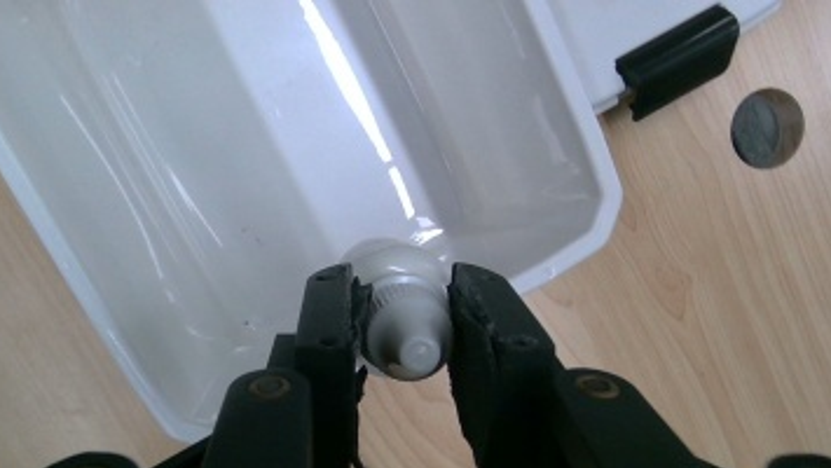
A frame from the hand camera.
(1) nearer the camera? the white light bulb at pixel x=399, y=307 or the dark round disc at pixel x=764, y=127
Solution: The white light bulb
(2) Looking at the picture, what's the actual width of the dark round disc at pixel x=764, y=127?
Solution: 2.0 inches
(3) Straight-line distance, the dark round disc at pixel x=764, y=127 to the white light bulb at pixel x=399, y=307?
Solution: 13.4 inches
